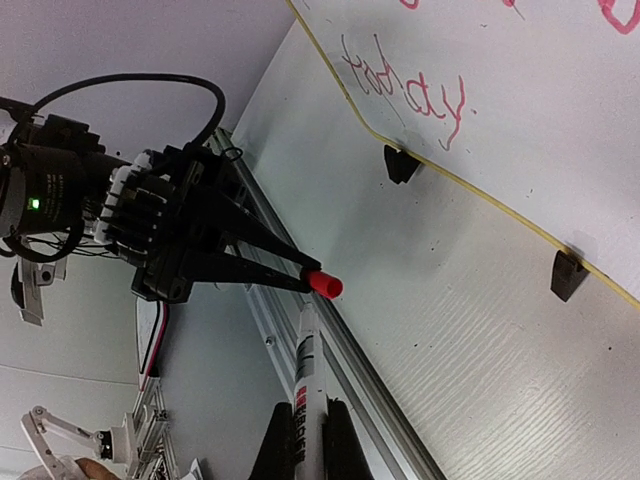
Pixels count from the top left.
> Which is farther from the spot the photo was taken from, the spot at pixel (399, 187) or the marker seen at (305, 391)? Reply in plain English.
When the spot at pixel (399, 187) and the marker seen at (305, 391) are compared by camera distance, the farther is the spot at pixel (399, 187).
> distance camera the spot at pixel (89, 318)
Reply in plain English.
From the viewpoint of this photo, the spot at pixel (89, 318) is 135.0 centimeters away.
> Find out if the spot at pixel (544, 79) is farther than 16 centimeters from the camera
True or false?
false
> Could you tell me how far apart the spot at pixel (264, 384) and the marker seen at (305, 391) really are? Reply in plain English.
The 3D distance between the spot at pixel (264, 384) and the marker seen at (305, 391) comes to 29.7 centimeters.
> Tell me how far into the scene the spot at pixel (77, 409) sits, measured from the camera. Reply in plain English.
The spot at pixel (77, 409) is at a depth of 125.2 centimeters.
